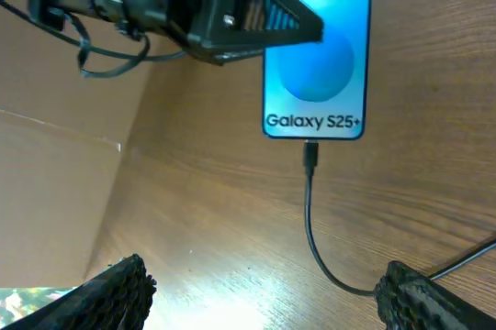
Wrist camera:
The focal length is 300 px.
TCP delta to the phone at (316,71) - Right: 3.4 centimetres, up: 4.3 centimetres, forward: 14.8 centimetres
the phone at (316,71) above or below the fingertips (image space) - Above
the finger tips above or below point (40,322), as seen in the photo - Above
